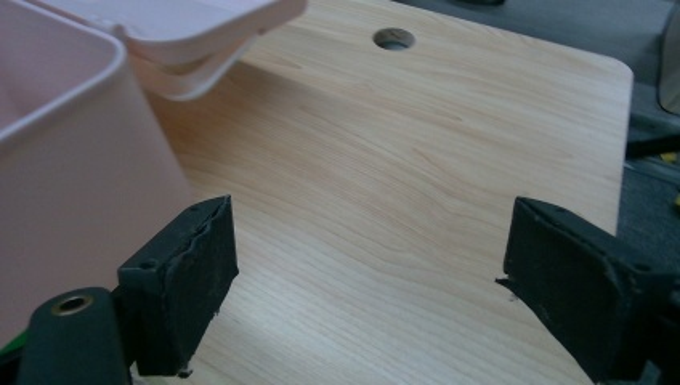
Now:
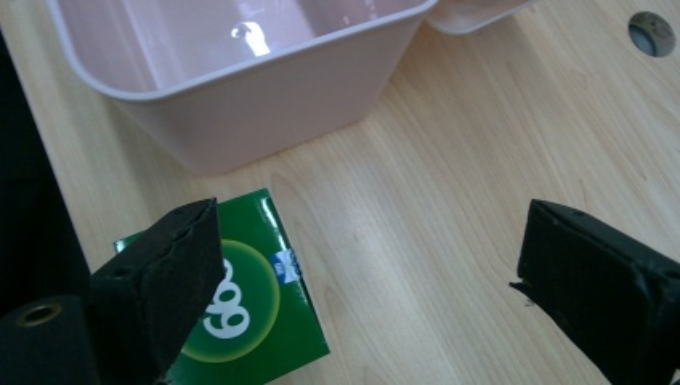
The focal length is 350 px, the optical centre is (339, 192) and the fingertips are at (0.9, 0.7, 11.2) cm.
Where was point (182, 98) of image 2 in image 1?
out of view
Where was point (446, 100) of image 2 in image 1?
[263, 157]
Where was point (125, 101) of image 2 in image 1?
out of view
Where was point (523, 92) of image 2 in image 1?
[326, 118]
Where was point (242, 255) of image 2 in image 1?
out of view
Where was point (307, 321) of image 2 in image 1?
out of view
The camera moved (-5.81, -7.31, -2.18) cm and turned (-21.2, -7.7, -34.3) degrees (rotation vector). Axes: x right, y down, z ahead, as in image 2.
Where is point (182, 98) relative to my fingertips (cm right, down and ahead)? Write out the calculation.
Same point in image 1: out of view, so can't triangulate
Estimated depth ~ 13.4 cm
Right of the camera = (x - centre x) * depth / focal length = (182 - 339) * 13.4 / 350 = -6.0 cm
Down from the camera = (y - centre y) * depth / focal length = (98 - 192) * 13.4 / 350 = -3.6 cm
From the fingertips = (right, down, depth) - fingertips = (-6.0, -3.6, 13.4) - (0.9, 0.7, 11.2) = (-6.9, -4.3, 2.2) cm
If I closed now, would that point be between the fingertips? no
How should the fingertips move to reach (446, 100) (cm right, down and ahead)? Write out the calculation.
Same point in image 1: (263, 157)
Lens distortion: small
Corrected for the turn = (263, 157) rotated by (21.2, 7.7, 34.3) degrees = (380, -5)
Disparity in y = -5 - 100 = -105 px
Pixels from centre = -5 - 192 = -197 px
Depth = (focal length * move down - pixels from centre * move ahead) / disparity = (350 * (-7.31) - (-197) * (-2.18)) / (-105) = (-2558.5 - 429.46) / (-105) = -2987.96 / (-105) = 28.5 cm
Right of the camera = (x - centre x) * depth / focal length = (446 - 339) * 28.5 / 350 = 8.7 cm
Down from the camera = (y - centre y) * depth / focal length = (100 - 192) * 28.5 / 350 = -7.5 cm
From the fingertips = (right, down, depth) - fingertips = (8.7, -7.5, 28.5) - (0.9, 0.7, 11.2) = (7.8, -8.2, 17.3) cm
If I closed now, would that point be between the fingertips? no
